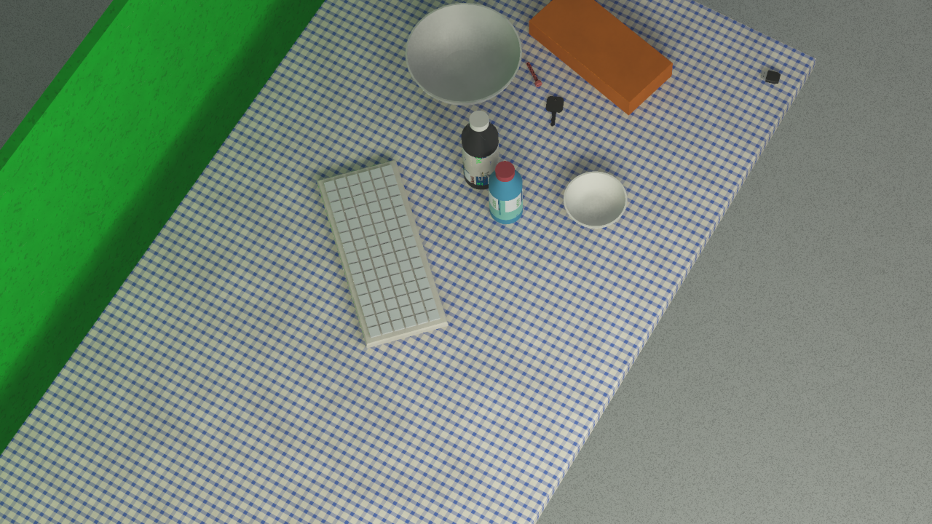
Along the viewing direction, how far away is the bottle seen at (479, 150)?
Answer: 3.99 metres
Along the viewing direction, how far away is the surface at (348, 196)?
Answer: 4.08 metres
Along the viewing direction, how far away is the key seen at (554, 107)?
Answer: 4.16 metres
Along the viewing direction, how far away is the keyboard seen at (381, 254)?
Answer: 4.04 metres
Along the viewing direction, how far away is the bowl seen at (595, 199)?
Answer: 4.08 metres
Along the viewing direction, how far away is the surface at (379, 171)?
Answer: 4.10 metres
Tell me the distance between the keyboard seen at (381, 254) and the key seen at (554, 107).
Answer: 0.38 metres
